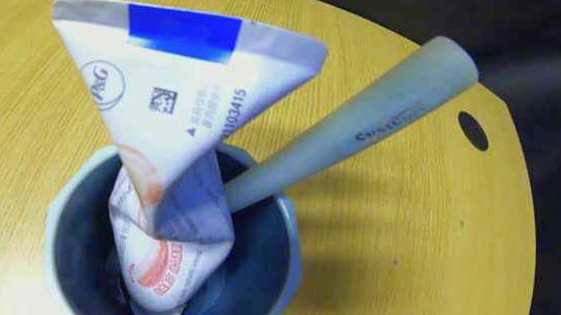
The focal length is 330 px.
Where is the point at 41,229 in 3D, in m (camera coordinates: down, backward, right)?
(0.047, -0.148, -0.140)

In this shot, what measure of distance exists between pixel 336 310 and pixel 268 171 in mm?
159

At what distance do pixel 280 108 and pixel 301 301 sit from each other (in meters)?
0.164

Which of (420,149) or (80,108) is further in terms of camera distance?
(420,149)

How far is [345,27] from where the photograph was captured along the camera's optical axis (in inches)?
14.57

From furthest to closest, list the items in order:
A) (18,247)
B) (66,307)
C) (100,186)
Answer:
1. (18,247)
2. (100,186)
3. (66,307)

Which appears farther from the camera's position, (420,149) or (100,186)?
(420,149)

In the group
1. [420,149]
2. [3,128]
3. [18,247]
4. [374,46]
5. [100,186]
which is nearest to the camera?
[100,186]

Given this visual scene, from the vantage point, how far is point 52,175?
0.167 metres

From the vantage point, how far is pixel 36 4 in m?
0.248

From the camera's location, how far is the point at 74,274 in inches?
3.11

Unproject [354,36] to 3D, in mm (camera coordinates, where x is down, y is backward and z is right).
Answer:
(-165, -364, 100)

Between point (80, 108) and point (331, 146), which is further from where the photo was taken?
point (80, 108)

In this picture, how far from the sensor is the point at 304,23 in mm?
343

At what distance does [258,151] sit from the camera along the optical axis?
23.1 cm

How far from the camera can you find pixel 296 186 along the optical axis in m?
0.227

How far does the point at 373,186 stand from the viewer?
25.2 cm

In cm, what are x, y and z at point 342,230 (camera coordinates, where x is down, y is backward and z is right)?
(5.6, -22.3, 4.7)

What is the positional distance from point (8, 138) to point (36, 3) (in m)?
0.219

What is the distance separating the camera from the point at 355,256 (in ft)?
0.711

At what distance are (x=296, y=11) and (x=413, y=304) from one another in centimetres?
35.6

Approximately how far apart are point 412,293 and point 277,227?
0.607 ft
